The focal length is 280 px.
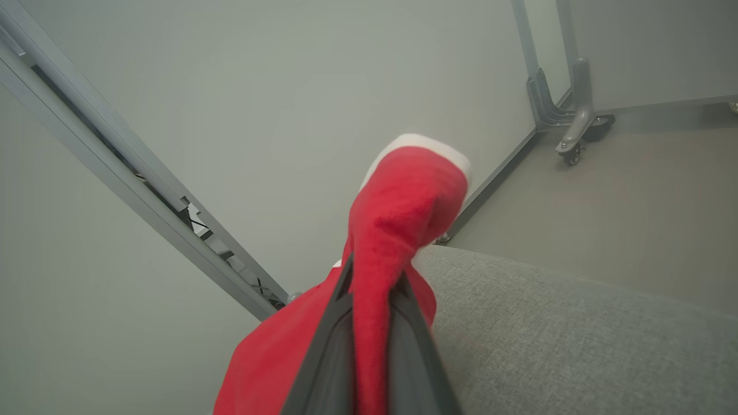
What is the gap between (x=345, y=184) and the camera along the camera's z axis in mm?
586

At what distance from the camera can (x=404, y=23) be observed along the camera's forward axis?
1.869ft

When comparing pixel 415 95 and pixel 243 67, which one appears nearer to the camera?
pixel 243 67

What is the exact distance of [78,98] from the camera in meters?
0.36

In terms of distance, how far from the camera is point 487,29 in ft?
2.25

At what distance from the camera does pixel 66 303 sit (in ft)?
1.25

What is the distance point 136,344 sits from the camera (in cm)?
43.6

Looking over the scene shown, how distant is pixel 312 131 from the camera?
52.6 centimetres

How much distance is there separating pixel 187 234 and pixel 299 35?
38.0 centimetres

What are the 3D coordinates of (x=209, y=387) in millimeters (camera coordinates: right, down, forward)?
(-289, 283, 507)

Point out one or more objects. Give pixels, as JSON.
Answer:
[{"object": "red garment", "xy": [403, 195]}]

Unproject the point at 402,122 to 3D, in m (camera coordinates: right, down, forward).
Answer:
(0.073, -0.235, 0.619)

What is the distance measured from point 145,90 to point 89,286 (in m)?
0.29

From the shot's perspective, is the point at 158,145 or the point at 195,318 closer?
the point at 158,145

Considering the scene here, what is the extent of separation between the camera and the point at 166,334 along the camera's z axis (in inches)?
18.01

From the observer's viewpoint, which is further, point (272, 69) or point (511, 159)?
point (511, 159)

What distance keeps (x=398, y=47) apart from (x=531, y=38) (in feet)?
1.59
